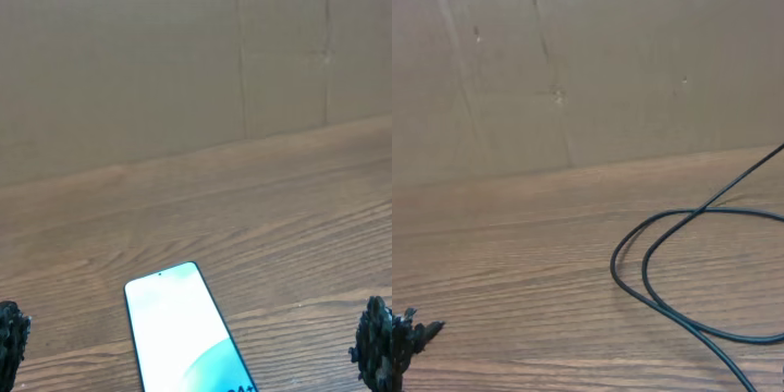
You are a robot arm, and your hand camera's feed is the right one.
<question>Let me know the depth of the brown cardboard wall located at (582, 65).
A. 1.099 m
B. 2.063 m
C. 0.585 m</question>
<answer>C</answer>
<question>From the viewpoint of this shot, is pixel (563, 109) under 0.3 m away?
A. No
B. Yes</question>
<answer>A</answer>
